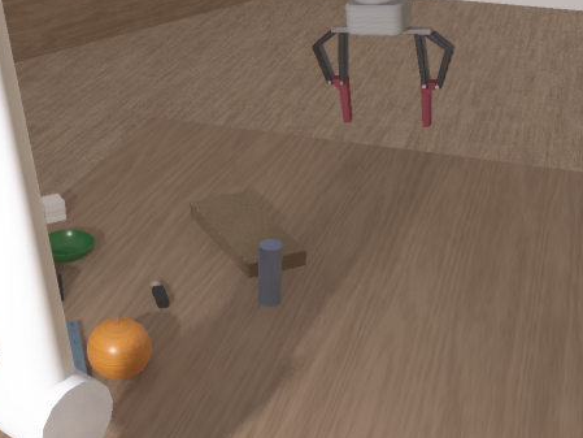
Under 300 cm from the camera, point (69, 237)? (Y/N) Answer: Y.
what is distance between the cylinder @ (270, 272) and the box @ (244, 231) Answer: 18 cm.
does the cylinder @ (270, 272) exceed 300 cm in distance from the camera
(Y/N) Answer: N.
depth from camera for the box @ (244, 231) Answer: 147 cm.
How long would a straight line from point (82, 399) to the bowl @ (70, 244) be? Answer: 67 cm.
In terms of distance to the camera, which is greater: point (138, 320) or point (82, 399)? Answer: Point (138, 320).
